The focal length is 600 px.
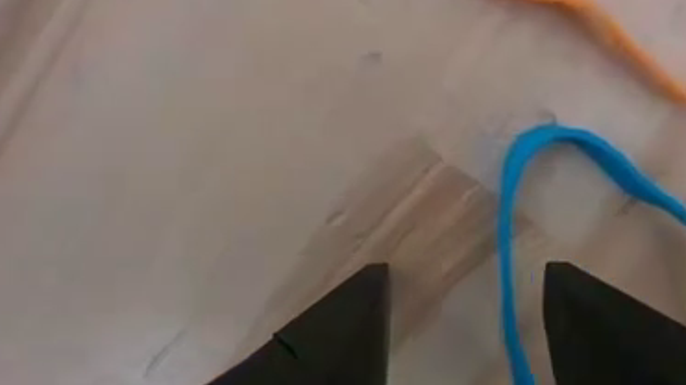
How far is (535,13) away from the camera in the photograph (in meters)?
0.099

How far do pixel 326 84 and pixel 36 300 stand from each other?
0.060 m

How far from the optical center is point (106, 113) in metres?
0.099

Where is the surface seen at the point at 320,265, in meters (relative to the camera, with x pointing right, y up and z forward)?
(-0.004, -0.013, 0.109)

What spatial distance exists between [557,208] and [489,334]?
0.093ft

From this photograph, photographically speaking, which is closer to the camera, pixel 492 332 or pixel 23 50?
pixel 23 50

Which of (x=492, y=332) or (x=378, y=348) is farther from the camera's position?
(x=492, y=332)

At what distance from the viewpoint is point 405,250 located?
110 millimetres

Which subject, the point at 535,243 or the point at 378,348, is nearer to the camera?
the point at 378,348

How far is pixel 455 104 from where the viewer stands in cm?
10.3

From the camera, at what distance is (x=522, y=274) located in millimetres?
113

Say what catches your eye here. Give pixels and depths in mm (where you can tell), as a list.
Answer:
- bench (98, 119): 99 mm
- blue rubber band (605, 276)

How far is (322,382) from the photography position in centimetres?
6.4

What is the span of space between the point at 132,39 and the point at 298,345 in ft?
0.179

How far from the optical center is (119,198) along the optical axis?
103mm

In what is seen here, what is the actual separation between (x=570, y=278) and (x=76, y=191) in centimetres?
8.1

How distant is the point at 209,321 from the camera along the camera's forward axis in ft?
0.362

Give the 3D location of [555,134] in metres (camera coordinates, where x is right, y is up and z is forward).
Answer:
(0.038, 0.011, 0.104)
